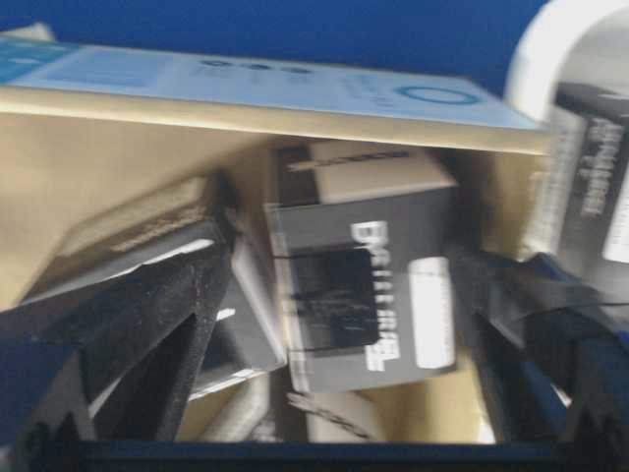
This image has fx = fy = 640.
excess range of the point at (387, 356) relative to the point at (487, 391): 4.5 cm.
excess range of the point at (381, 427) relative to the point at (596, 172): 7.6 cm.
camera range to the point at (372, 146): 19.5 cm.
